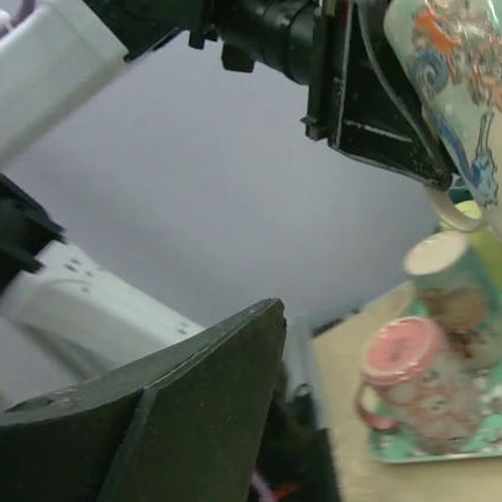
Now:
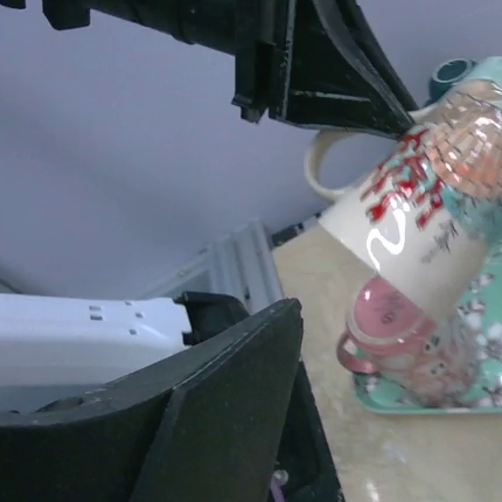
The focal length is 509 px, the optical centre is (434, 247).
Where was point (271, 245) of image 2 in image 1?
[312, 335]
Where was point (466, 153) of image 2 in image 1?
moved
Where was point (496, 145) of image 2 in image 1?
moved
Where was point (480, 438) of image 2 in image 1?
[479, 483]
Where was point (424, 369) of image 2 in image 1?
[426, 404]
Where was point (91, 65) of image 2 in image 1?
[186, 182]
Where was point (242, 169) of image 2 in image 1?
[293, 268]
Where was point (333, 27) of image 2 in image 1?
moved
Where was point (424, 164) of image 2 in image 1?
moved
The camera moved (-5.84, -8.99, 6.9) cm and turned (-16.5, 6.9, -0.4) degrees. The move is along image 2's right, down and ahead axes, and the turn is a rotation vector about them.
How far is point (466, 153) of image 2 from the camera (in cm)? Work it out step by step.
Match in image 1: it moved, so can't triangulate
Depth by eye ~ 25.9 cm
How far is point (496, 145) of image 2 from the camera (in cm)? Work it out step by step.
Match in image 1: it moved, so can't triangulate
Depth by eye ~ 26.3 cm
